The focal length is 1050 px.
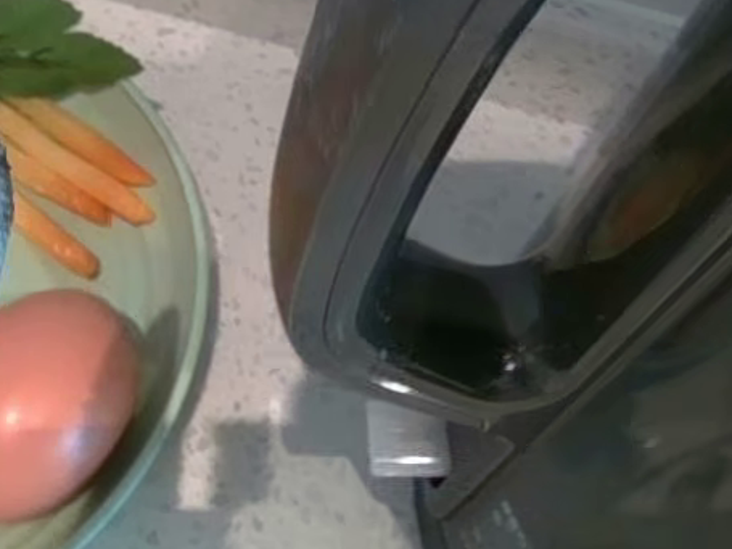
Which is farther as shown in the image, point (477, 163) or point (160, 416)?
point (477, 163)

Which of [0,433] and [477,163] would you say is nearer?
[0,433]

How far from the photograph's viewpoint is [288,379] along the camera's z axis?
0.297 m

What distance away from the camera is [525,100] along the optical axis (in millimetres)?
348

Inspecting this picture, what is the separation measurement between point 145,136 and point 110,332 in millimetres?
74

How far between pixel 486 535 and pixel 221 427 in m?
0.084

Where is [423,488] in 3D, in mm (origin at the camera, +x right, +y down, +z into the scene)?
(14, 54, 269)

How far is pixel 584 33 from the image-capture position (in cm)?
32.6

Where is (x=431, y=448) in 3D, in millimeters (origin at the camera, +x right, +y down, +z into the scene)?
(16, 42, 258)

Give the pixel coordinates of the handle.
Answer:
(380, 23)

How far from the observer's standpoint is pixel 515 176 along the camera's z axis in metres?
0.346

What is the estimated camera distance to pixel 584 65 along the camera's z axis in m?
0.333

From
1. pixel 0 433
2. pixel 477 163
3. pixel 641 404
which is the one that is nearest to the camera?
pixel 641 404

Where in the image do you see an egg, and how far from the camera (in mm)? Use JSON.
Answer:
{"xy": [42, 403], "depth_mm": 241}

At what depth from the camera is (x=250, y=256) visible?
0.316m

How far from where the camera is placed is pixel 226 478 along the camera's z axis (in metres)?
0.279

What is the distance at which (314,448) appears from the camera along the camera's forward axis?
0.289m

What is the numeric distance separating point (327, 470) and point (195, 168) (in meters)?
0.105
